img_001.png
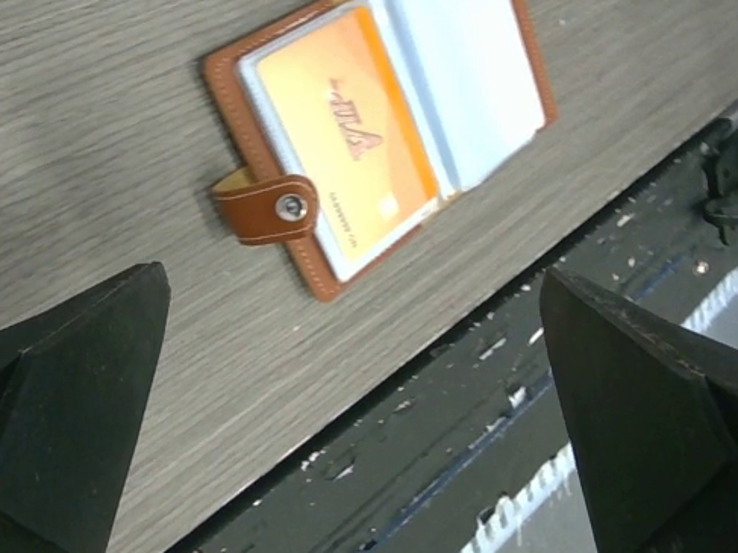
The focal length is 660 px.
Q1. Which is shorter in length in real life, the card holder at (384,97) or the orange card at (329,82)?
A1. The orange card.

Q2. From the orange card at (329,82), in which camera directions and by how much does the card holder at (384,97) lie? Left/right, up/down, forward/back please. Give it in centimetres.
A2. Right: 2.1 cm, then down: 0.3 cm, then forward: 1.5 cm.

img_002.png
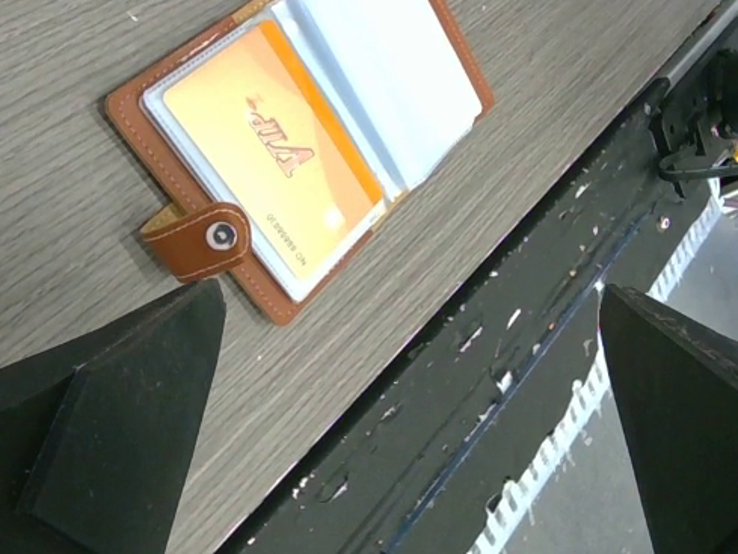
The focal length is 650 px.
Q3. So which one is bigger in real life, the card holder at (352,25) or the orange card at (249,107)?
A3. The card holder.

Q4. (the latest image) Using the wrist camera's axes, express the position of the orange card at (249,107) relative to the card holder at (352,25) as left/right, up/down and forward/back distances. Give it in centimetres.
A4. Left: 3.4 cm, then down: 3.9 cm, then back: 3.1 cm.

